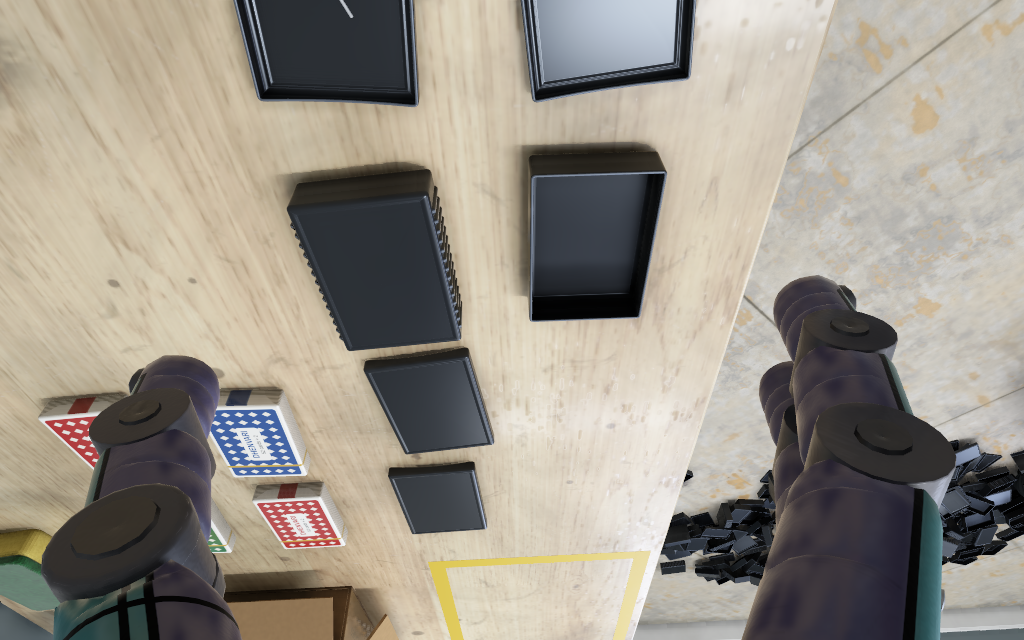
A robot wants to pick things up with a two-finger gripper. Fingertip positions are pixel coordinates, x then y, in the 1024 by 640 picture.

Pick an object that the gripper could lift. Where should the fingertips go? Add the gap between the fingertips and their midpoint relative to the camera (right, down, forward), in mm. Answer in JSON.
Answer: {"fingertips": [[372, 409], [497, 393]], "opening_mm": 90, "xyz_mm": [-55, 58, 414]}

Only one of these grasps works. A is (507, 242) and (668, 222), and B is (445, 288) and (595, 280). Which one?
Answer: A

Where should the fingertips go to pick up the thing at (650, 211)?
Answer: [[507, 238], [667, 233]]

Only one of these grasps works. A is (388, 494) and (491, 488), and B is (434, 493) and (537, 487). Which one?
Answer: A

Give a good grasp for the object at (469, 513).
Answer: [[389, 500], [493, 493]]

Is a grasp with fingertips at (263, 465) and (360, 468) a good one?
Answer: No

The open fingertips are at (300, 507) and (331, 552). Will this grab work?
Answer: No

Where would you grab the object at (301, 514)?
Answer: [[248, 493], [341, 498]]

